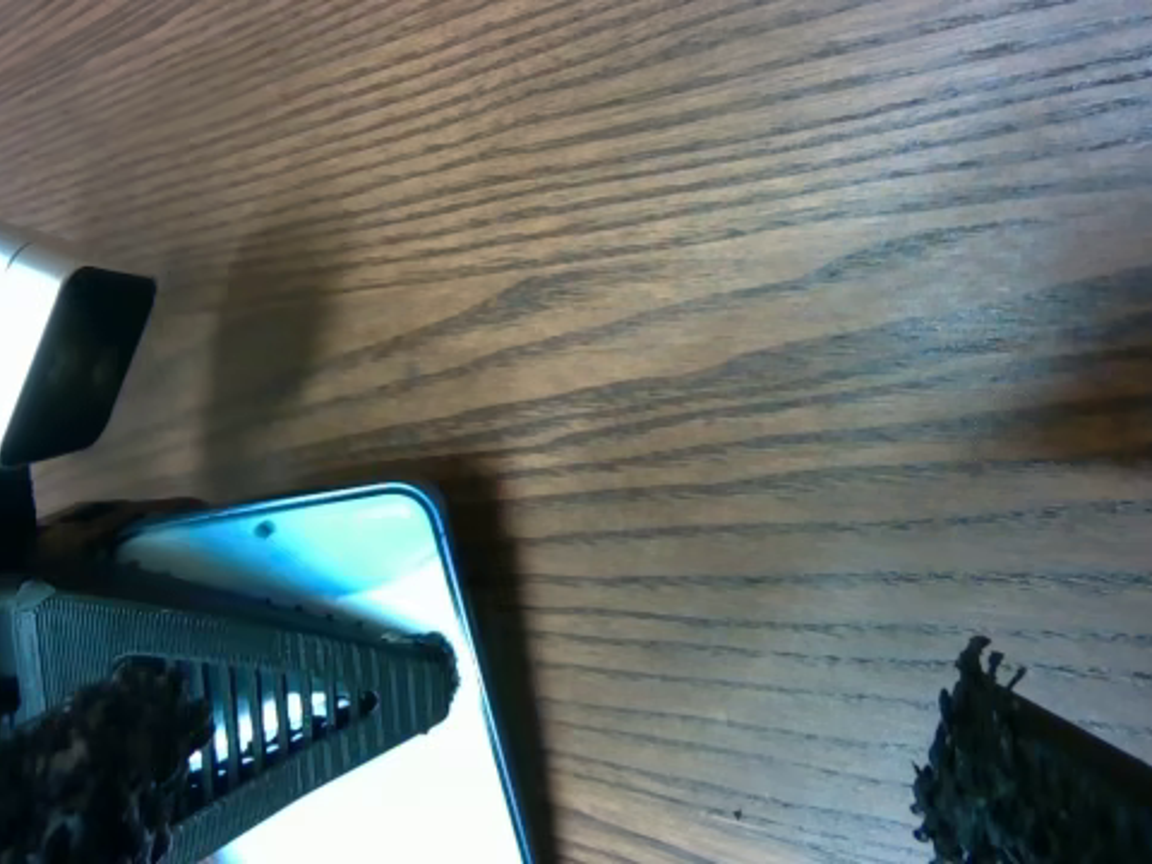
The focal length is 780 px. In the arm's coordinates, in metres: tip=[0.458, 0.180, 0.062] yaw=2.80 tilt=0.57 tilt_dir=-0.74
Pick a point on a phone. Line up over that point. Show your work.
Phone: pixel (342, 553)
Going straight down, the gripper lands at: (747, 541)
Gap right in the picture ≈ -0.088 m
Gap up in the picture ≈ -0.012 m
Picture right, in the arm's axes = (cos(yaw), sin(yaw)) = (cos(2.80), sin(2.80)) = (-0.942, 0.335)
Picture up, in the arm's axes = (-sin(yaw), cos(yaw)) = (-0.335, -0.942)
Move = gap right * picture right + gap up * picture up = -0.088 * (-0.942, 0.335) + (-0.012) * (-0.335, -0.942) = (0.087, -0.018) m
Goal = tip + move = (0.458, 0.180) + (0.087, -0.018) = (0.545, 0.162) m
Length of the move = sqrt(0.087^2 + (-0.018)^2) = 0.089 m
Already lined up (within 0.02 m)? 0.089 >= 0.02, so no
